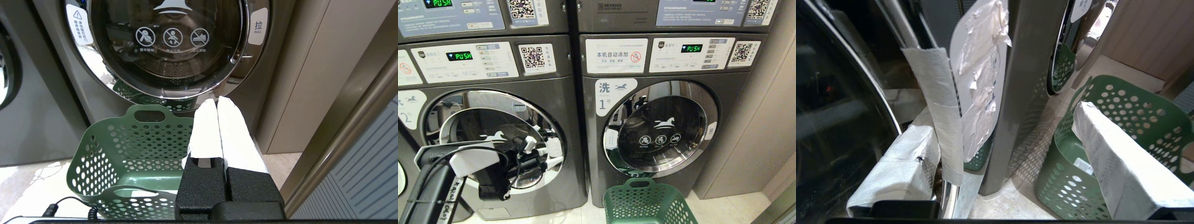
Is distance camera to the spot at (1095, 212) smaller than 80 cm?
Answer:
yes
